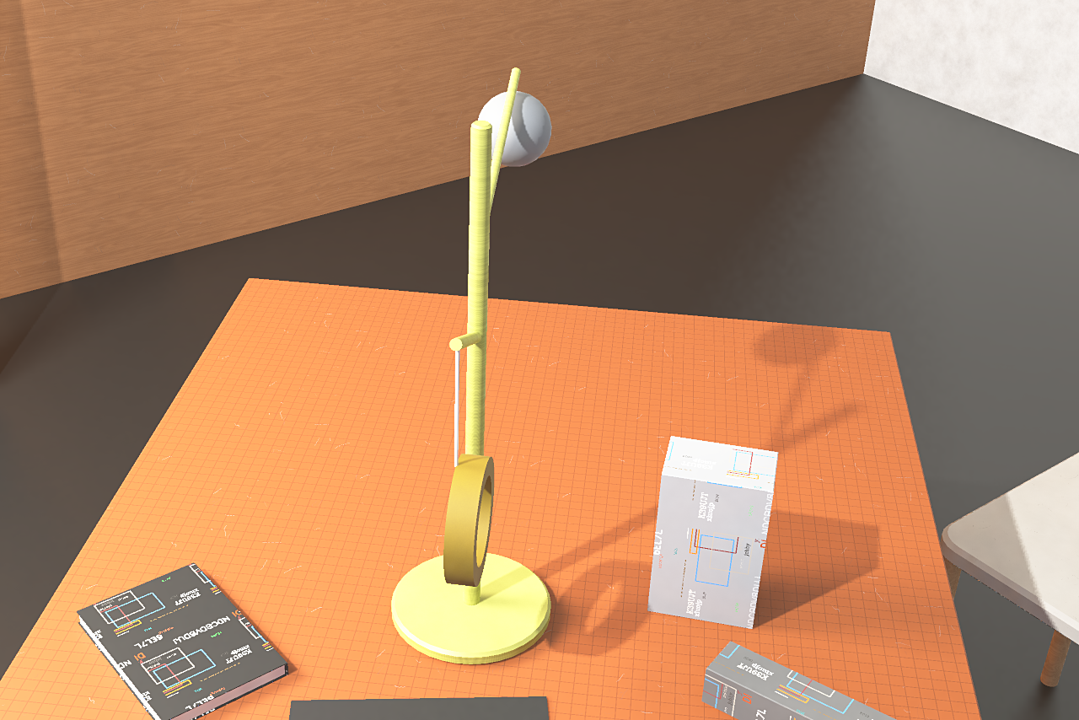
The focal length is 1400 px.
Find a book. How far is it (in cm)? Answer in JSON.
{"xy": [181, 645], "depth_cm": 124.2}
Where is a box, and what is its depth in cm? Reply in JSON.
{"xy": [711, 531], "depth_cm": 126.7}
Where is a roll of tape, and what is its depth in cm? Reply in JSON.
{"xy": [467, 520], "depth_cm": 110.1}
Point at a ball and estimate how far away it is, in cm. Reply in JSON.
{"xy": [521, 128], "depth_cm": 121.5}
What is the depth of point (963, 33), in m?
4.482
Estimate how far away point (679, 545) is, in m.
1.282
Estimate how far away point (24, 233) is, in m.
3.184
